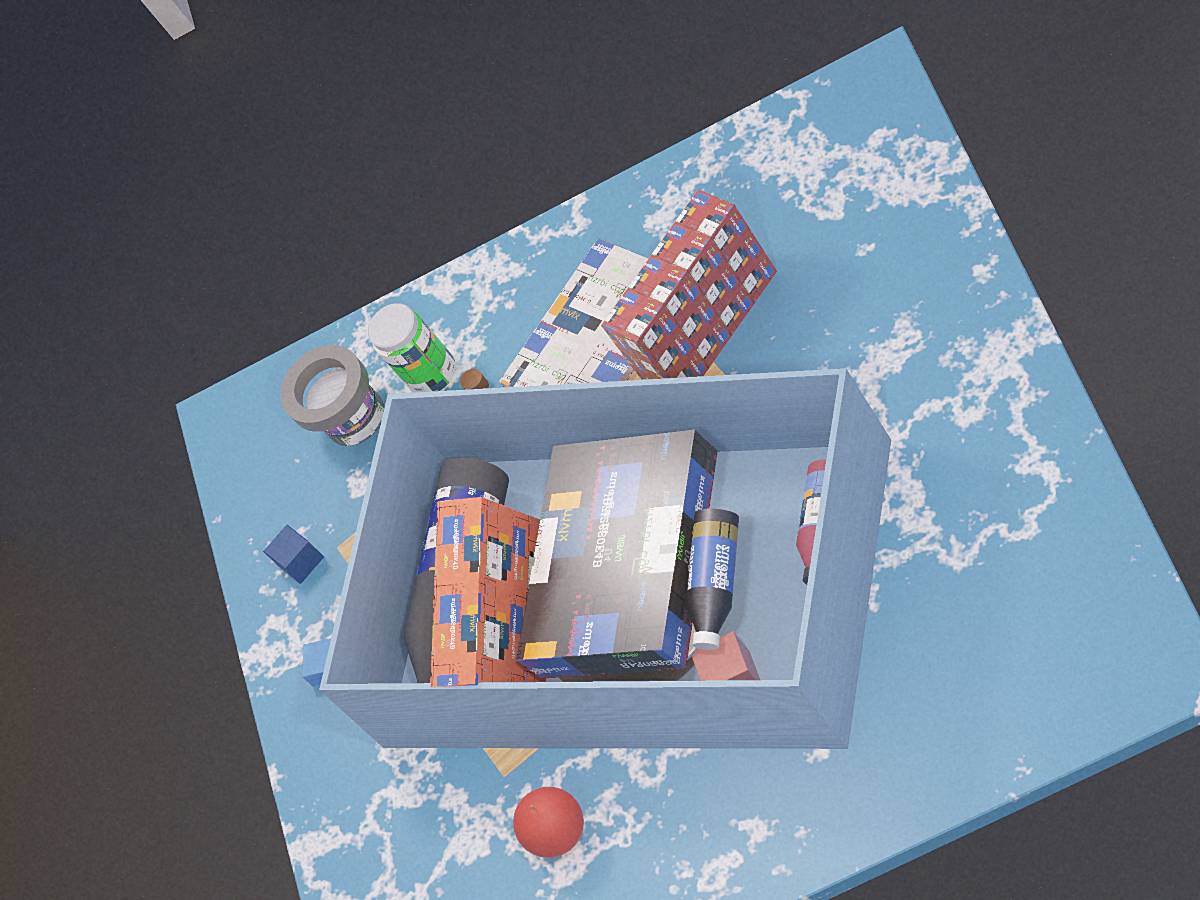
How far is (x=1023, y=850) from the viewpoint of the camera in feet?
13.688

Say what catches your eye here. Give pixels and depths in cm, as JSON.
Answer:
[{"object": "cylinder", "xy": [473, 380], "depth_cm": 375.7}]

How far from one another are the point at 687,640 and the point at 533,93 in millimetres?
2123

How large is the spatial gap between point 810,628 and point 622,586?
0.251 m

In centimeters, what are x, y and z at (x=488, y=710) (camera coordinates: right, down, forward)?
(-12.9, 30.2, 339.1)

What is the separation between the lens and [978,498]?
11.163 ft

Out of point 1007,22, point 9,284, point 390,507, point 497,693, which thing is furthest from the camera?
point 9,284

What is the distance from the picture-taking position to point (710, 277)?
3.576m

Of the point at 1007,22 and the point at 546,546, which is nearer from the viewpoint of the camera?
the point at 546,546

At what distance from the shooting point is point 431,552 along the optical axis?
3.562 m

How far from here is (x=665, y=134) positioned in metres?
5.096

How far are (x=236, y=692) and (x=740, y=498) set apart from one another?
158.2 centimetres

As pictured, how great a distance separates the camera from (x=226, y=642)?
193.88 inches

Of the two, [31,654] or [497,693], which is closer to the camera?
[497,693]

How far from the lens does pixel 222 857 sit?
15.458ft

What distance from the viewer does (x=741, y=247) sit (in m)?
3.602

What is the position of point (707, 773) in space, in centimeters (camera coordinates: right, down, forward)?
(12.4, 37.3, 336.4)

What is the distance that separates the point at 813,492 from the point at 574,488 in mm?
282
